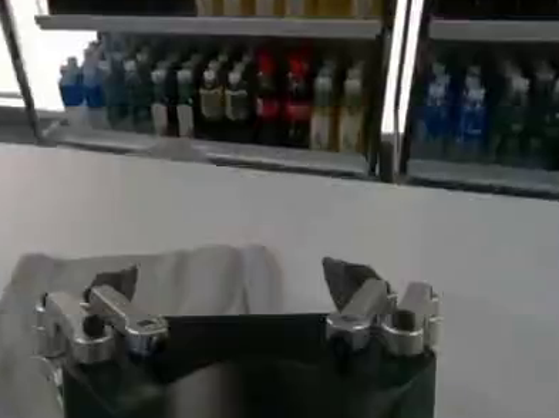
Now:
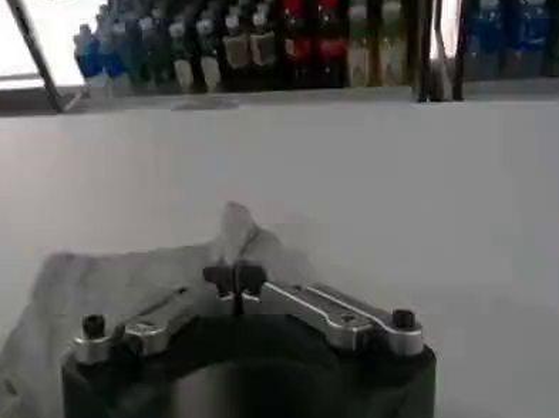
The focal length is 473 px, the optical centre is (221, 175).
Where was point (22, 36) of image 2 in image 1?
[10, 60]
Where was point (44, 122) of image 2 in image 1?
[27, 150]
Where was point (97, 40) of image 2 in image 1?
[82, 73]
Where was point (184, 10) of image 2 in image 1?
[167, 58]
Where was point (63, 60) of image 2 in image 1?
[47, 87]
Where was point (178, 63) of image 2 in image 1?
[156, 106]
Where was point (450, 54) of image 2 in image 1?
[400, 132]
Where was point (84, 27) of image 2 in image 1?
[72, 60]
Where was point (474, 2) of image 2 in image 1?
[424, 89]
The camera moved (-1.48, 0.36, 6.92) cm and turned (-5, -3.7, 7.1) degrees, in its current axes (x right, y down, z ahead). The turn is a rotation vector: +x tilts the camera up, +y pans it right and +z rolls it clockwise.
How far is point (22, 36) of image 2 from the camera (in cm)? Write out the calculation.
In image 1: (10, 60)
Lens distortion: small
Corrected for the turn = (10, 60) rotated by (5, 3.7, -7.1) degrees = (26, 44)
Disparity in y = 44 − 36 = 8 px, too small to triangulate
Depth by eye ≈ 204.4 cm
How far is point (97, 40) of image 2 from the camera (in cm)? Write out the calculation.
In image 1: (82, 73)
Lens distortion: small
Corrected for the turn = (82, 73) rotated by (5, 3.7, -7.1) degrees = (98, 48)
Disparity in y = 48 − 40 = 8 px, too small to triangulate
Depth by eye ≈ 126.7 cm
